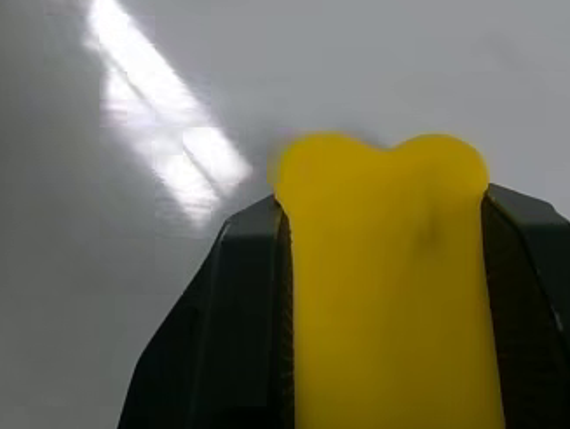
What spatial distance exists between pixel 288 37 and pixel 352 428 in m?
0.073

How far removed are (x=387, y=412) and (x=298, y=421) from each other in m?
0.010

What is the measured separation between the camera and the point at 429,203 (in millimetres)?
91

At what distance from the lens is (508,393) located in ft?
0.259

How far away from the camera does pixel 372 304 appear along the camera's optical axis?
0.281 feet

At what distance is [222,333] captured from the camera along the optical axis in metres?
0.067

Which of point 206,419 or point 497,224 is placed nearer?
point 206,419

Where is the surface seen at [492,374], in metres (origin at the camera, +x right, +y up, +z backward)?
(0.025, -0.019, -0.083)

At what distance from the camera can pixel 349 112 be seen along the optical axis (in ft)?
0.411

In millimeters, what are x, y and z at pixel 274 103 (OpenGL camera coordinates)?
(-2, 20, -123)

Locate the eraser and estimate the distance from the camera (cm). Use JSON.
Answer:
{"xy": [382, 330], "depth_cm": 8.4}

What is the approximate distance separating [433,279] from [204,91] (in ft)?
0.183

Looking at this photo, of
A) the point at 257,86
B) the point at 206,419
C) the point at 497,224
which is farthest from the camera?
the point at 257,86

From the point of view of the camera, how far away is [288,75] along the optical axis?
4.88 inches

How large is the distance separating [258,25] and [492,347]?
71 mm

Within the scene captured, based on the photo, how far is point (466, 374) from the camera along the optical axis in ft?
0.270

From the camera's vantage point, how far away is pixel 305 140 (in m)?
0.094

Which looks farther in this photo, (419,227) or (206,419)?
(419,227)
